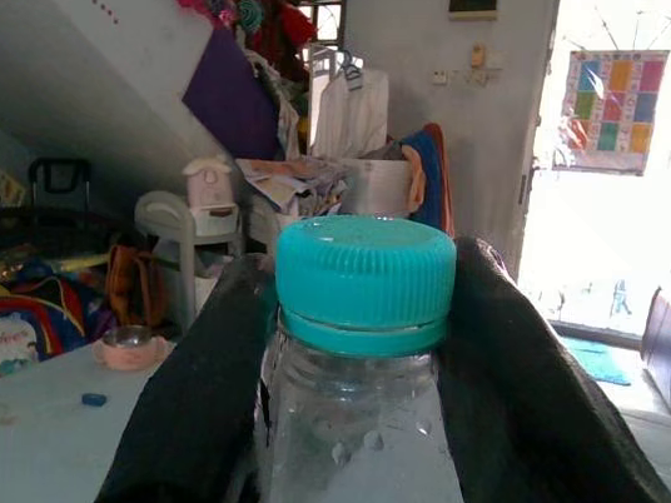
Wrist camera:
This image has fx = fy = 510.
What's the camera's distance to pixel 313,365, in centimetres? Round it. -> 8
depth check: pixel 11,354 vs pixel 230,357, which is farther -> pixel 11,354
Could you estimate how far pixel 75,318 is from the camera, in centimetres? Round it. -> 123
